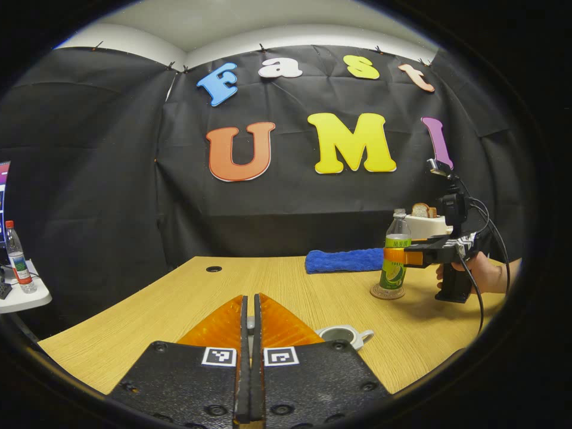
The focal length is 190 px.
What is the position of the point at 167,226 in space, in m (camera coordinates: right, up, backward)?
(-0.527, -0.060, -0.734)

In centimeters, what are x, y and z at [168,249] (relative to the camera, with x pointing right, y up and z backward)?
(-53.6, -18.9, -74.2)

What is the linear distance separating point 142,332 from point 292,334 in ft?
0.970

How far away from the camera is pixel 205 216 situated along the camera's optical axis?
0.730 metres

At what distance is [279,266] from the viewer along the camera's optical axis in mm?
602

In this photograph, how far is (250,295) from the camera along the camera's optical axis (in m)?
0.393

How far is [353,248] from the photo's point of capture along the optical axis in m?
0.697

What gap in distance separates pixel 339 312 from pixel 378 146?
66.3 centimetres

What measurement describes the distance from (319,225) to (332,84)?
2.394ft

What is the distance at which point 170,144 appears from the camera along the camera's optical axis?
72.0 cm

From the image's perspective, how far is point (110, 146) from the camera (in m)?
0.485

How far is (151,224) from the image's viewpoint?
68.9 centimetres

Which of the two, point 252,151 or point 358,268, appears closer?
point 358,268

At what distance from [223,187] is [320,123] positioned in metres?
0.497

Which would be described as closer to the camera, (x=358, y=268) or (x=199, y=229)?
(x=358, y=268)

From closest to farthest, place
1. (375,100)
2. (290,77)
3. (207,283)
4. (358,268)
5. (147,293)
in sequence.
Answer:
(147,293), (207,283), (358,268), (375,100), (290,77)

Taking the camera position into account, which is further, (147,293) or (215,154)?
(215,154)

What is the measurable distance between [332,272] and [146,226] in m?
0.770

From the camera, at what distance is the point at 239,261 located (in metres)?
0.653

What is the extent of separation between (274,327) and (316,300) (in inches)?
12.28

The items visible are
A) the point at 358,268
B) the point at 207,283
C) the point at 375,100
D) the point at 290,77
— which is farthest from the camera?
the point at 290,77

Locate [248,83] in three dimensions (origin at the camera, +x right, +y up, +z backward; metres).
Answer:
(-0.143, 0.753, -0.730)

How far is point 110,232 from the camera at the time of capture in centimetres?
50.7
